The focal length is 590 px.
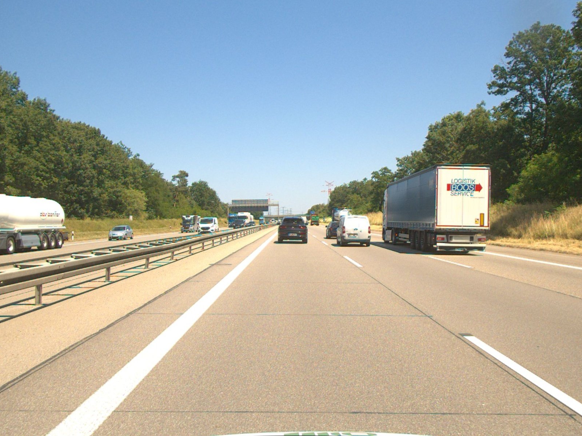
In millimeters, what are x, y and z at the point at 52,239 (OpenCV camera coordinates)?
(-16233, 1421, 40202)

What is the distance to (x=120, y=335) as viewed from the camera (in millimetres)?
7782

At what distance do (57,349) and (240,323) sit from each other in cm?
262

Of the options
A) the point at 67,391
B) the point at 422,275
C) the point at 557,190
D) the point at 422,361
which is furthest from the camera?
the point at 557,190

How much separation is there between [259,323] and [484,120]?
65.1 metres

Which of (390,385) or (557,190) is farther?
(557,190)

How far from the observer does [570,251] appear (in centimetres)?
2916

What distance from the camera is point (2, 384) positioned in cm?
546

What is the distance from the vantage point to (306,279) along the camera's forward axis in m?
15.5

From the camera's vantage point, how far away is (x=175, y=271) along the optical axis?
1756 centimetres

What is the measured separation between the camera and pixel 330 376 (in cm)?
589

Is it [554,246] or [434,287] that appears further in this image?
[554,246]

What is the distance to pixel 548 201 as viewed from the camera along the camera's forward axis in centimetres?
4843

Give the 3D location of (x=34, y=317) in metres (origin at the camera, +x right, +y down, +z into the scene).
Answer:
(-4.09, 1.50, 9.42)

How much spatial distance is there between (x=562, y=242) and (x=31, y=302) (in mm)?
29487

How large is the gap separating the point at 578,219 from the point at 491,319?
28.7 metres

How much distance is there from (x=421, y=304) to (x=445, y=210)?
1584 cm

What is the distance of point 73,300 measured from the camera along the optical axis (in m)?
11.4

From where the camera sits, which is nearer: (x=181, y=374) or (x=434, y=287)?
(x=181, y=374)

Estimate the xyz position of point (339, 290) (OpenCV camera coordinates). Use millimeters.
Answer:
(1091, 1537, 13075)

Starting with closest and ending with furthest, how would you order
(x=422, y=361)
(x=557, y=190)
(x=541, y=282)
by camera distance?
(x=422, y=361), (x=541, y=282), (x=557, y=190)

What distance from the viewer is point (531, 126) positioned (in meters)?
57.1

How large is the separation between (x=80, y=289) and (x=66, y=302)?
6.97 feet
